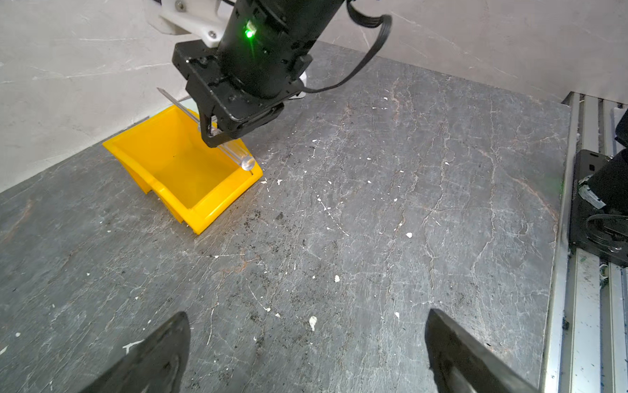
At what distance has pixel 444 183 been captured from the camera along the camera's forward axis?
37.4 centimetres

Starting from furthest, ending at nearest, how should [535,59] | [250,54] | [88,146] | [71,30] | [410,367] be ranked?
[535,59], [88,146], [71,30], [410,367], [250,54]

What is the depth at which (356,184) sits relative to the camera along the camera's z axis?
1.228ft

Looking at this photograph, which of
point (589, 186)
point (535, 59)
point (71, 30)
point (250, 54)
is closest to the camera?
point (250, 54)

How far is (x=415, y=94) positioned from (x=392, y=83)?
65 mm

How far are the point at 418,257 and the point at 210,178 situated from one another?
0.329m

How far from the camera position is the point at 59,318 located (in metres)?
0.261

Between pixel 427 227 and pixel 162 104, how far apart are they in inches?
24.14

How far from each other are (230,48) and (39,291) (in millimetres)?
361

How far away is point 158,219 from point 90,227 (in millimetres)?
99

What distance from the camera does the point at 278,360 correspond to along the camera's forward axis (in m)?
0.234

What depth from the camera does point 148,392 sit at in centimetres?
7.7

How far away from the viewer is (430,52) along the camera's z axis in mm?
600

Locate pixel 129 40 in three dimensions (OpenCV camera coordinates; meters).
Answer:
(-0.370, -0.291, 0.462)

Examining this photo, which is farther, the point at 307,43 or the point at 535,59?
the point at 535,59

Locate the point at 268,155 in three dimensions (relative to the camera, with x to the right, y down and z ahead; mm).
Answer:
(-82, -68, 423)

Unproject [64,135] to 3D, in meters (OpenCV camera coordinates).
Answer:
(-0.464, -0.106, 0.426)

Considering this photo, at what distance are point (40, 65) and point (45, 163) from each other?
15.5 cm

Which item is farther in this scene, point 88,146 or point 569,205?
point 88,146

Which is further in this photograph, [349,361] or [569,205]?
[569,205]

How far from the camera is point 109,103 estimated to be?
468 millimetres

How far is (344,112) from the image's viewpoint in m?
0.500

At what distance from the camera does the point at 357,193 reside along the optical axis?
1.193 feet
